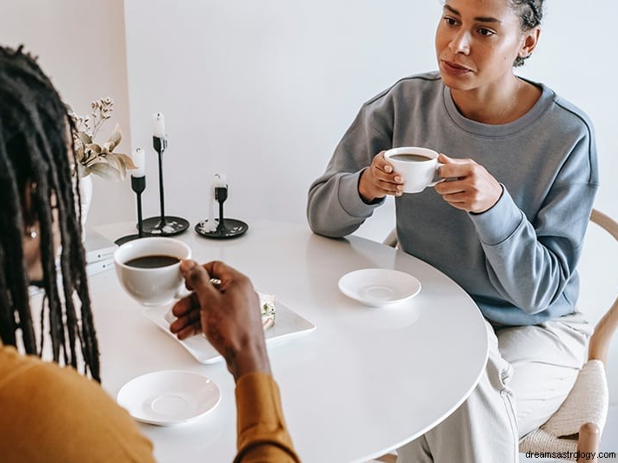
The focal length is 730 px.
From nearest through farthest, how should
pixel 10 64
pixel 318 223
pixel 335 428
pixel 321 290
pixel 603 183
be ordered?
pixel 10 64 < pixel 335 428 < pixel 321 290 < pixel 318 223 < pixel 603 183

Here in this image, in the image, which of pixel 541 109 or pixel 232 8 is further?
pixel 232 8

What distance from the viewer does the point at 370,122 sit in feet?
5.87

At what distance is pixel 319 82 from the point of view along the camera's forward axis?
207cm

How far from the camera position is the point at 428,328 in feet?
4.39

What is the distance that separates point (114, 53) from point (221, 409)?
139cm

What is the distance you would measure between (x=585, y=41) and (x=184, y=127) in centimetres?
116

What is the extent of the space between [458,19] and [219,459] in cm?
109

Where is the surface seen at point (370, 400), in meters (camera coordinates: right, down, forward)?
(0.09, 0.26, 1.10)

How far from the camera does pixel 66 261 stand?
0.90m

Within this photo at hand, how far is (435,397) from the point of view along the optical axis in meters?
1.12

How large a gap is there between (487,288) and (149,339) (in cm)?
80

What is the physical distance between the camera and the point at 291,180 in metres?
2.19

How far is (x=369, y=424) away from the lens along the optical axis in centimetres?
104

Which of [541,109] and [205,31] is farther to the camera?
[205,31]

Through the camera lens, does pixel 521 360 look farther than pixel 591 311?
No

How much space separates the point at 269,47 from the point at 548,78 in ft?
2.64

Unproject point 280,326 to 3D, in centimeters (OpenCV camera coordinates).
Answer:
(-5, 17, 128)

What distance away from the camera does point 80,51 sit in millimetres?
2091

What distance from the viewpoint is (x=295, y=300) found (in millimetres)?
1414

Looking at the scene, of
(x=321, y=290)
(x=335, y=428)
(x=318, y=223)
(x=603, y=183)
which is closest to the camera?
(x=335, y=428)

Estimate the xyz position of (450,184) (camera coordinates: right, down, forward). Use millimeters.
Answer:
(279, -93, 1435)

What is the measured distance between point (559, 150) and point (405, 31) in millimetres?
661
